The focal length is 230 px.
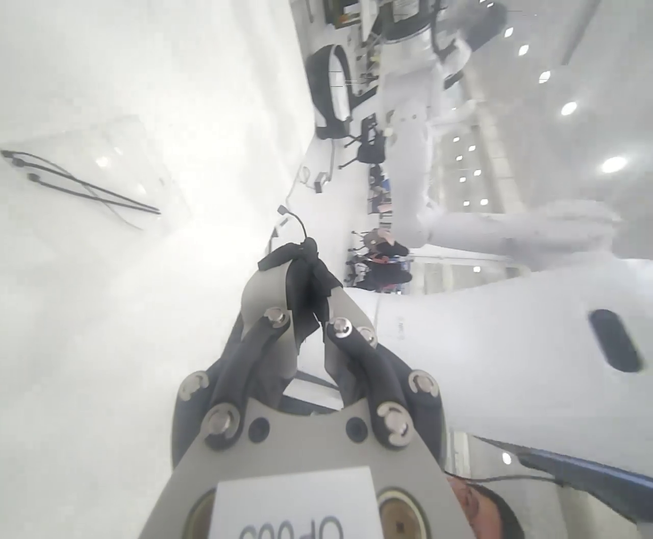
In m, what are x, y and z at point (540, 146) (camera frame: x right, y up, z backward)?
(4.055, 2.162, -4.074)

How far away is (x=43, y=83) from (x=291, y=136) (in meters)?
0.421

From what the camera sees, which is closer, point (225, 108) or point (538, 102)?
point (225, 108)

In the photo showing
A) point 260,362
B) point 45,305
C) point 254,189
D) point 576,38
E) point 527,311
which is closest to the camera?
point 260,362

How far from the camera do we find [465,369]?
31.2cm

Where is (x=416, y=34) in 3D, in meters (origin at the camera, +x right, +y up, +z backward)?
(0.136, 0.309, -0.302)

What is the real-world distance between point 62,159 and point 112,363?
175 mm

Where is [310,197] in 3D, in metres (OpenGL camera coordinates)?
(-0.034, 0.748, -2.430)

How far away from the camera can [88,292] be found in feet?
0.629

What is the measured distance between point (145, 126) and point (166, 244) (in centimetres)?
11.8

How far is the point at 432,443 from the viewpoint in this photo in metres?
0.061

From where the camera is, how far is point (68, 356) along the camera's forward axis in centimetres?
18.2

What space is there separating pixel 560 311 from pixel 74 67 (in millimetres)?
559

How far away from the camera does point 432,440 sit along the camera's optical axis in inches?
2.43

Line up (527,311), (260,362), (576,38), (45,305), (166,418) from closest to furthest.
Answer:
(260,362)
(45,305)
(166,418)
(527,311)
(576,38)

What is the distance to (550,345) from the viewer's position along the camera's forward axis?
279 millimetres

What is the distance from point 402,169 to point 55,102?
0.456 meters

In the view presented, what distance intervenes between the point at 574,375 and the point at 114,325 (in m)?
0.484

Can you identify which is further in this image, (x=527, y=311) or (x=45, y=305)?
(x=527, y=311)

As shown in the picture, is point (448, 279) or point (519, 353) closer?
point (519, 353)

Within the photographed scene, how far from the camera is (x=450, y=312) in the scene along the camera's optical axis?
36.7 centimetres

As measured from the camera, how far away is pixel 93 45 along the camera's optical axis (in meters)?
0.188

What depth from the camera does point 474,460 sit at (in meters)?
2.993
